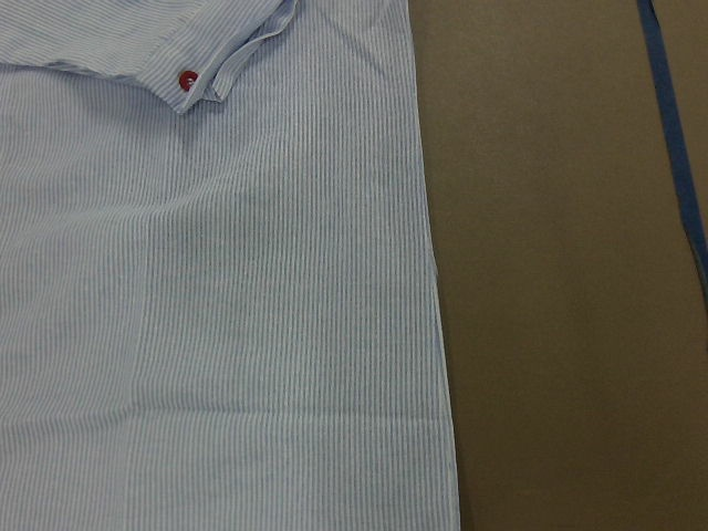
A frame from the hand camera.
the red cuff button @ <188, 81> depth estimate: 29.3 centimeters
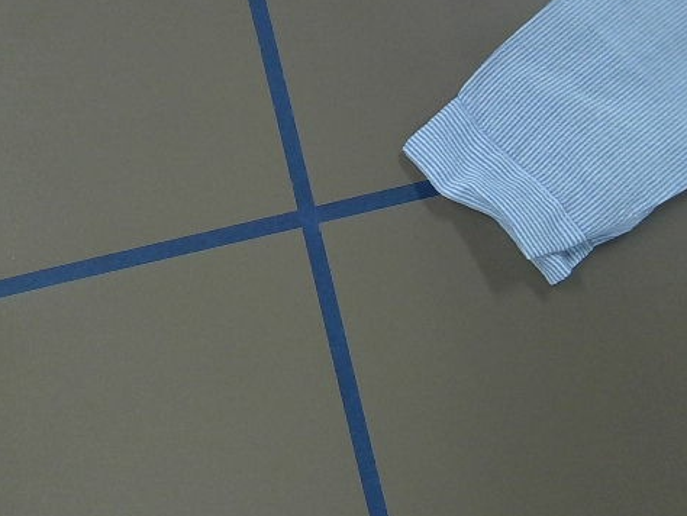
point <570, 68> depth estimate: 39.1 centimeters
